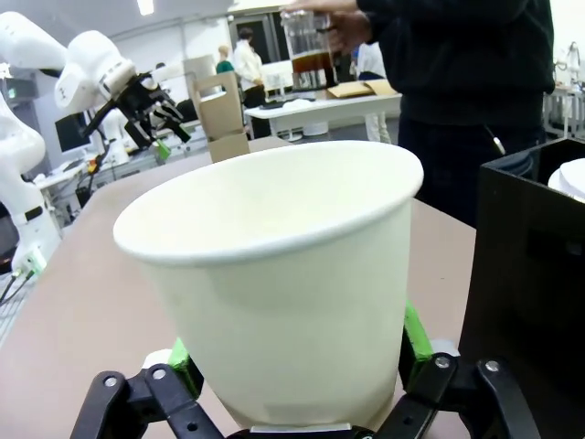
In terms of depth, which comes first from the camera: the spot at (206, 26) or the cup located at (284, 293)?
(A) the spot at (206, 26) (B) the cup located at (284, 293)
(B)
How far from the camera would you say the spot at (239, 55) is?
(A) 4.00 m (B) 8.33 m
(A)
What's the distance to the spot at (71, 177) from the camera position?
(A) 1.26 m (B) 1.95 m
(B)
What's nearer the camera in this picture, the spot at (382, 329) or the spot at (146, 27)?
(A) the spot at (382, 329) (B) the spot at (146, 27)
(A)
Please tell me the depth of the spot at (45, 354) as seen from the camera.
(A) 0.39 m (B) 0.27 m
(B)
Estimate the camera's range to the spot at (216, 111).
(A) 0.11 m (B) 0.71 m (C) 0.39 m (D) 0.21 m
(B)
